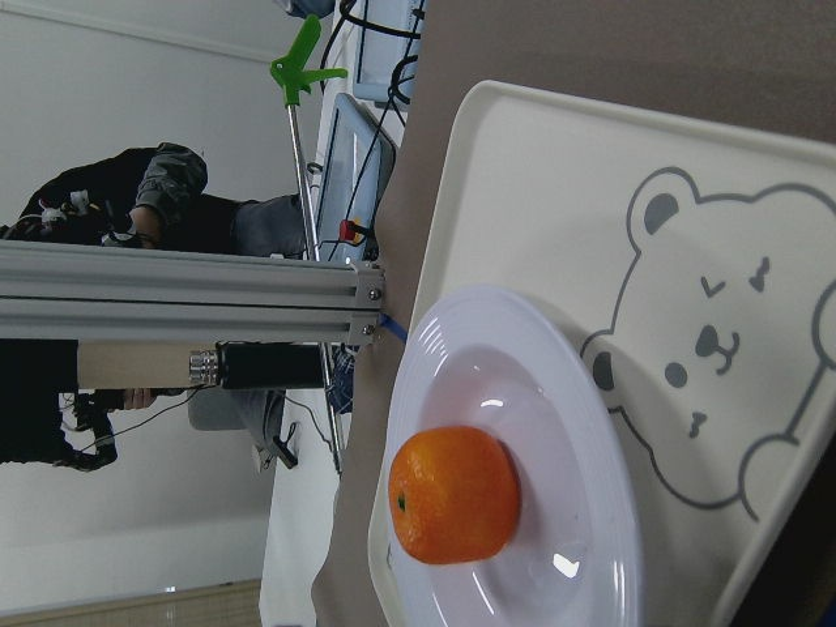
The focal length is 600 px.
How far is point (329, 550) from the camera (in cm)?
62.5
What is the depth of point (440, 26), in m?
0.421
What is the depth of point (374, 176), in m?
0.771
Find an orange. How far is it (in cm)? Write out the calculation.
Pixel: (453, 486)
Endpoints: (445, 428), (462, 560)
Size in pixels = √((462 - 445)² + (560 - 428)²) = 133 px
True size ≈ 6.5 cm
Distance from the camera = focal length × true size / size in pixels = 600 × 6.5 / 133 = 29.3 cm
